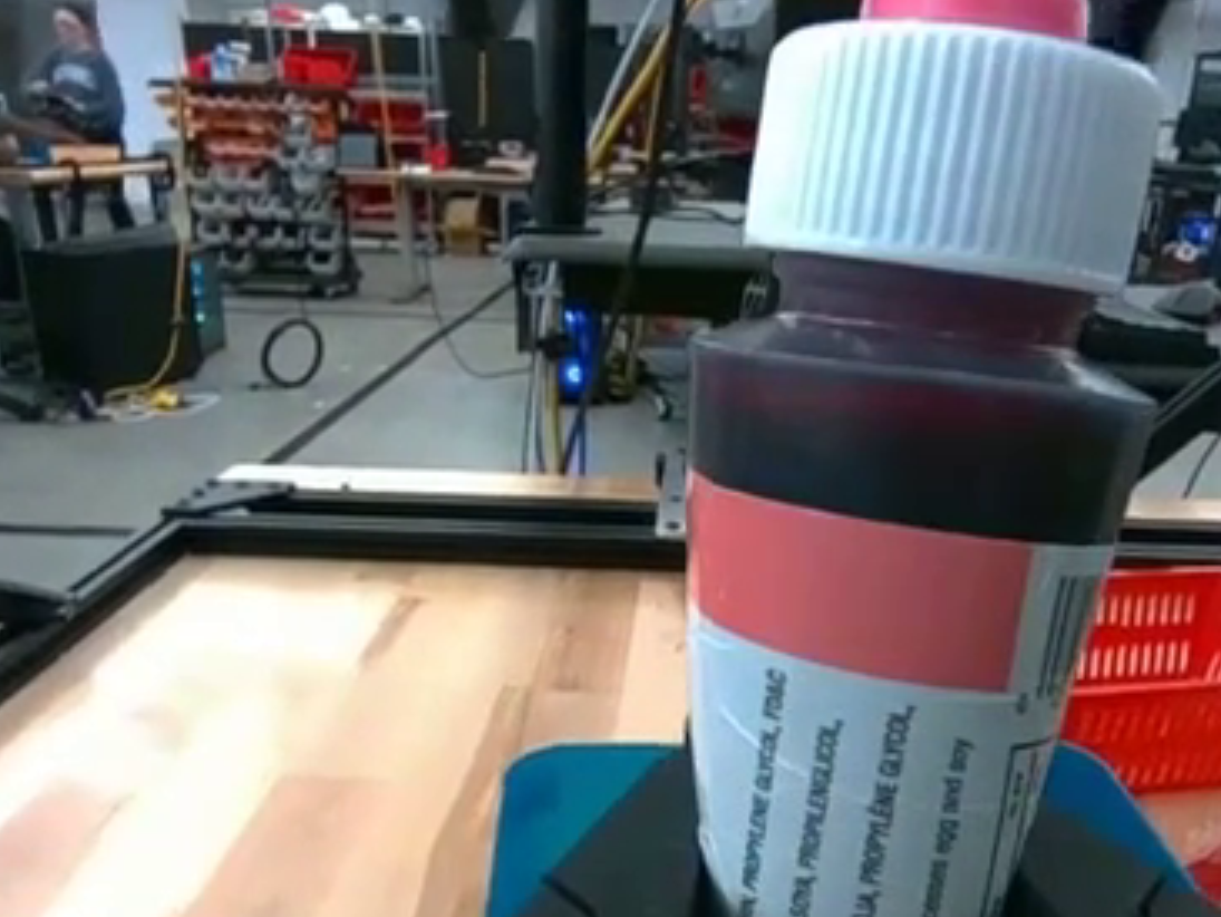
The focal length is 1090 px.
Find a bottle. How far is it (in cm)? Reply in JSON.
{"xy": [918, 450], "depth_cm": 6.2}
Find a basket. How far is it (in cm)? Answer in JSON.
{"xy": [1192, 647], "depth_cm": 53.0}
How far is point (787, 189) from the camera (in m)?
0.07
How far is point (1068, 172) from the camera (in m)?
0.06
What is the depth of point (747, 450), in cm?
6.7
